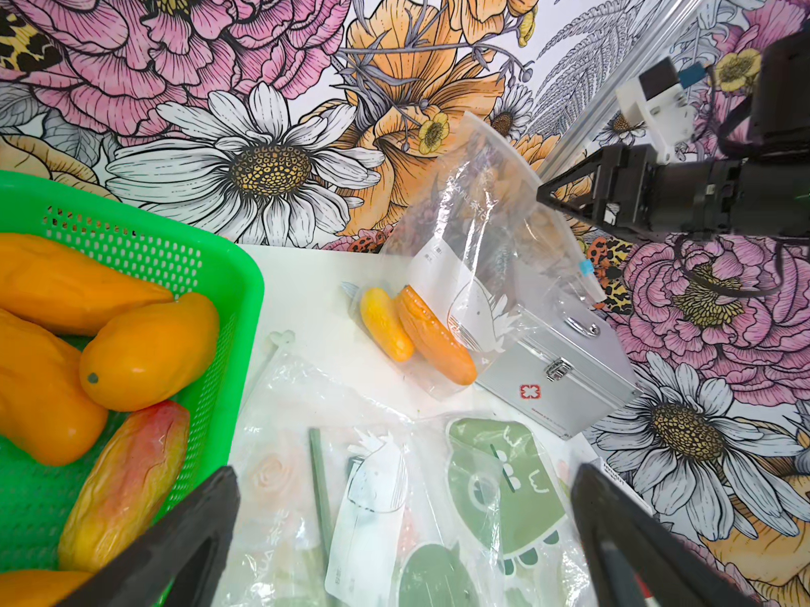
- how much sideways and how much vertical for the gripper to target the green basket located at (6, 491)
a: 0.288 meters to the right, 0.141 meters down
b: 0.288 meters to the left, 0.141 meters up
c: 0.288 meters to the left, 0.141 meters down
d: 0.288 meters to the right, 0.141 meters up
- c
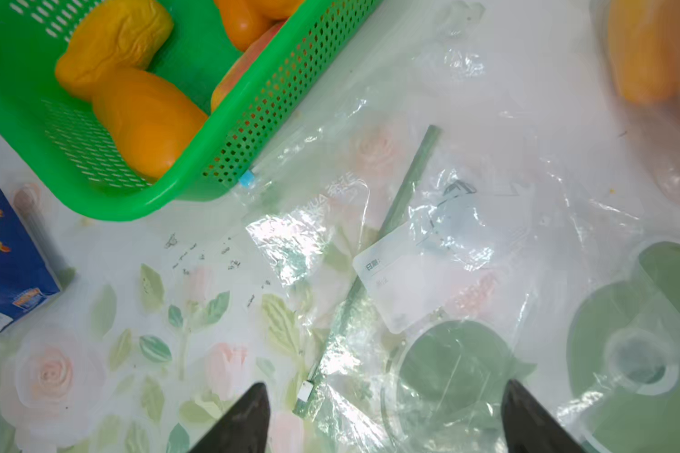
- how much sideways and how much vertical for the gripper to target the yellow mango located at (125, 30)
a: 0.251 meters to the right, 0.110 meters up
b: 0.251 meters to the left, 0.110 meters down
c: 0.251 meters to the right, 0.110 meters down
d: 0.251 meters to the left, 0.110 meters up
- d
